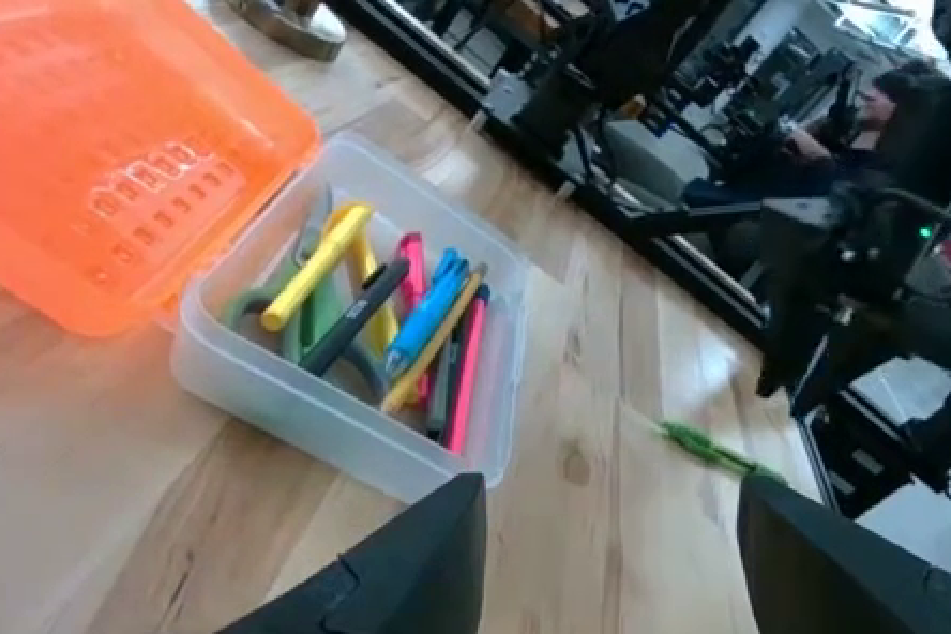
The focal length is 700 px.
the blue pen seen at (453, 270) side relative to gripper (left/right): left
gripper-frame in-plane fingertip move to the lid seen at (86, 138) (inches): 8.3 to the left, 2.3 up
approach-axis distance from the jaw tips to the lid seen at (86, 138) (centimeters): 21.3
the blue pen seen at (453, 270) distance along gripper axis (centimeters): 28.3
